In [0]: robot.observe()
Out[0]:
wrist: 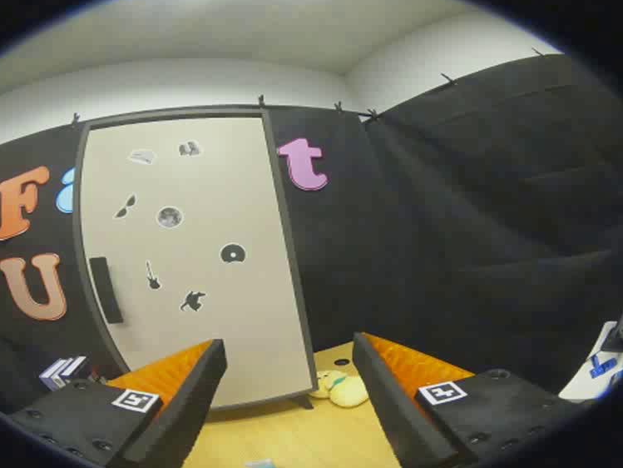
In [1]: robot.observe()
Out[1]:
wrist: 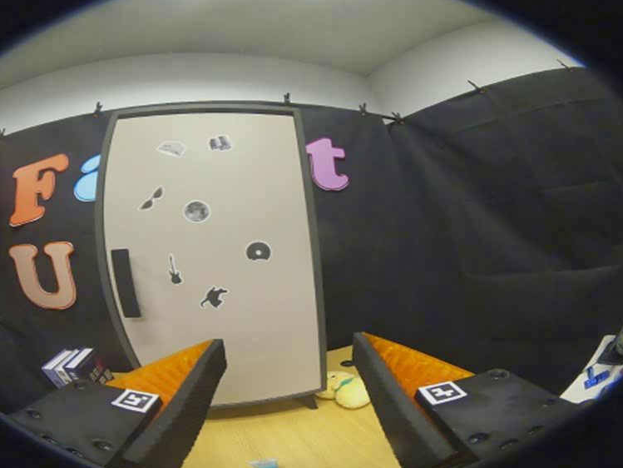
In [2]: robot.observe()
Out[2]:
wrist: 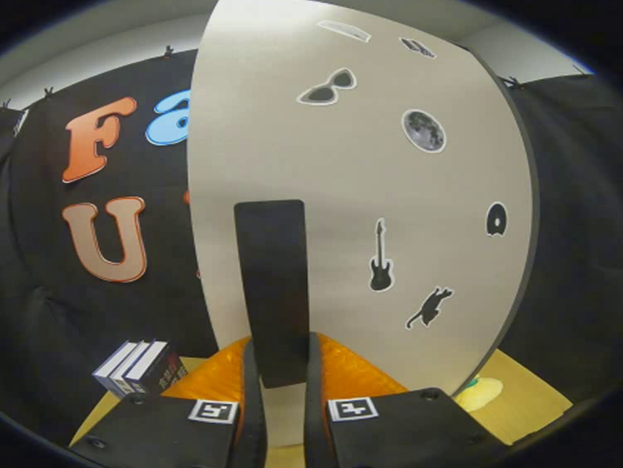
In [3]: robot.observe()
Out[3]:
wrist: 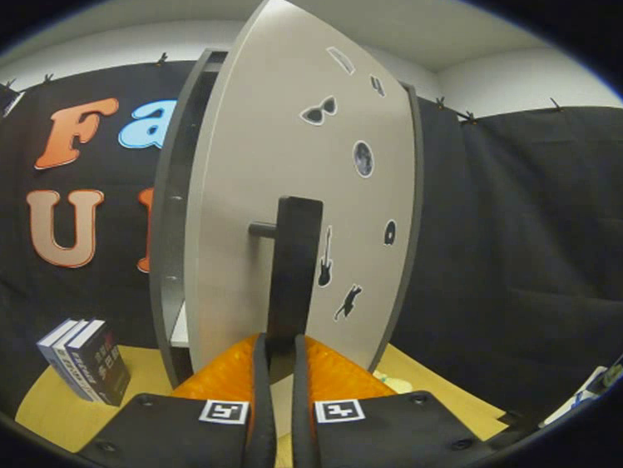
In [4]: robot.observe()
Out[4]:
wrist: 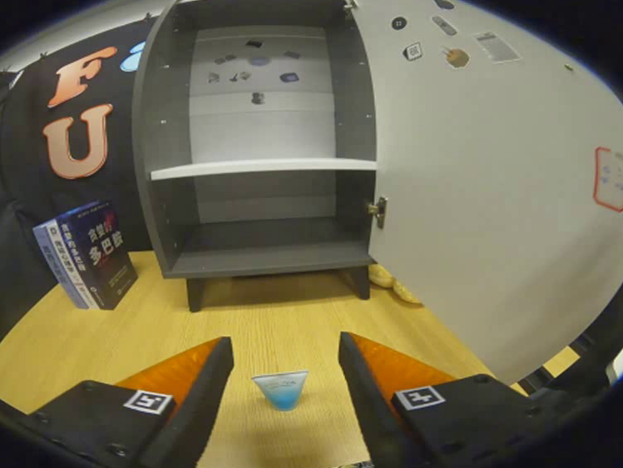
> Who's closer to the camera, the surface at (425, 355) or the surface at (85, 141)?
the surface at (425, 355)
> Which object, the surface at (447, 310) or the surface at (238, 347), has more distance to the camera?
the surface at (238, 347)
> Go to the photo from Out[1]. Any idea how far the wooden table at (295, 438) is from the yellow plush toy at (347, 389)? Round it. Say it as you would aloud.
twenty-two centimetres
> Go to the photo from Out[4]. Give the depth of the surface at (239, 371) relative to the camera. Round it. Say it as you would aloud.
thirty-five centimetres
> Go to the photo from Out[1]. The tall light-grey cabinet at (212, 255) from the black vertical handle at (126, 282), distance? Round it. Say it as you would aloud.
seventeen centimetres
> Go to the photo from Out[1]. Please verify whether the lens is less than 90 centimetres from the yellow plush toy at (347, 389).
yes
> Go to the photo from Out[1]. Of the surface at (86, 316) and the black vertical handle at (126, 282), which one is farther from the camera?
the surface at (86, 316)
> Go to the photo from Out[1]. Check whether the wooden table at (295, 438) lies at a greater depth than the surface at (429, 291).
no
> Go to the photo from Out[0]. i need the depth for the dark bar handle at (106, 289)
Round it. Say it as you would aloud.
thirty-eight centimetres
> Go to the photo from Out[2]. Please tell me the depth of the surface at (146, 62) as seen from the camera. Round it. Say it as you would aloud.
sixty-two centimetres
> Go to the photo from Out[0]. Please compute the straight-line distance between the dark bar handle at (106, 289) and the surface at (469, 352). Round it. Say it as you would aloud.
one hundred forty-seven centimetres
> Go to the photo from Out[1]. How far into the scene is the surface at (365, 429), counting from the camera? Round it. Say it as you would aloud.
fifty-two centimetres
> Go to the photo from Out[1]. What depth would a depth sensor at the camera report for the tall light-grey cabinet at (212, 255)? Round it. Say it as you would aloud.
forty-seven centimetres
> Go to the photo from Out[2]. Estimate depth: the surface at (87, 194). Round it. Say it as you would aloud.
sixty-six centimetres
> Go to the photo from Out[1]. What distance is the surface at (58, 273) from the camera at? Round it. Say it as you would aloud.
seventy-one centimetres
